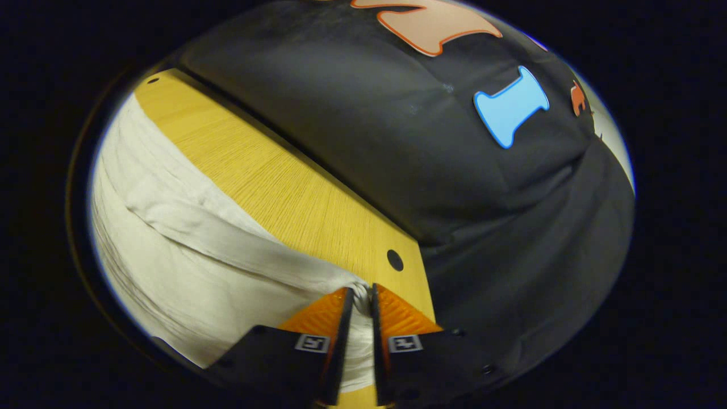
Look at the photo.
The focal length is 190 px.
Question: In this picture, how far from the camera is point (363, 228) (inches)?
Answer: 14

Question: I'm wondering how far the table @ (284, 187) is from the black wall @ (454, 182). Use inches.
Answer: 13

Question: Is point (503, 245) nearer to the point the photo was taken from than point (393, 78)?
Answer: nope

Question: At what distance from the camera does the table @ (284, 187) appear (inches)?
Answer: 10

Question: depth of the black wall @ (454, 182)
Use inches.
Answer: 14

